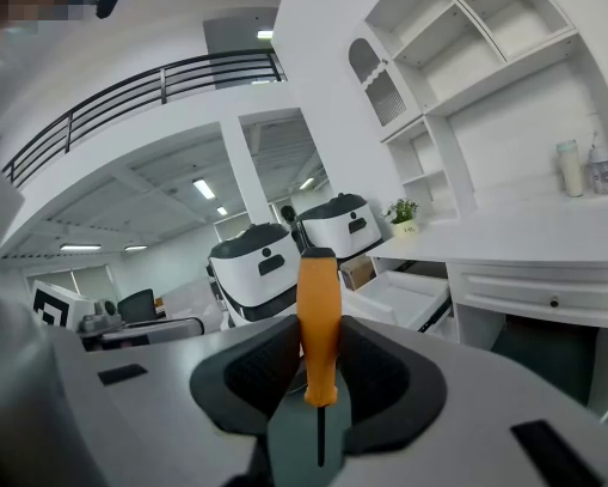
Which lies at the greater depth: the spot at pixel (x=260, y=231) or the spot at pixel (x=208, y=248)? Reply in plain English.
The spot at pixel (x=208, y=248).

depth check: the spot at pixel (x=320, y=133) vs the orange-handled screwdriver at pixel (x=318, y=326), which is farther
Reply in plain English.
It would be the spot at pixel (x=320, y=133).

Depth check: which is nearer the camera, the spot at pixel (x=287, y=334) or the spot at pixel (x=272, y=103)? Reply in plain English.
That would be the spot at pixel (x=287, y=334).

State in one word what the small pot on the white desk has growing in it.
Plant

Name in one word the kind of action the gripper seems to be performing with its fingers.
Holding

Estimate how far from the lens the spot at pixel (x=471, y=134) is. Report lengths in metres. Reply in plain English.
Looks like 0.57 m.

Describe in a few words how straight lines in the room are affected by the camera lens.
Curved by wide-angle distortion

